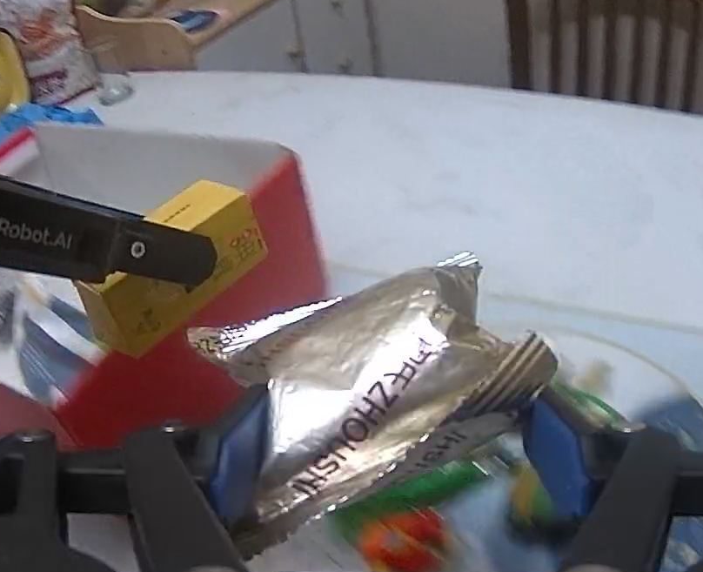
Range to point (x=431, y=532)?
Estimated at 11.1 inches.
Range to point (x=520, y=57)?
Estimated at 44.6 inches.
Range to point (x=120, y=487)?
Estimated at 3.5 inches.
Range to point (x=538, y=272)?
Estimated at 16.6 inches.
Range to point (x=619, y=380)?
Estimated at 13.5 inches.
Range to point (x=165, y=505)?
Estimated at 2.9 inches.
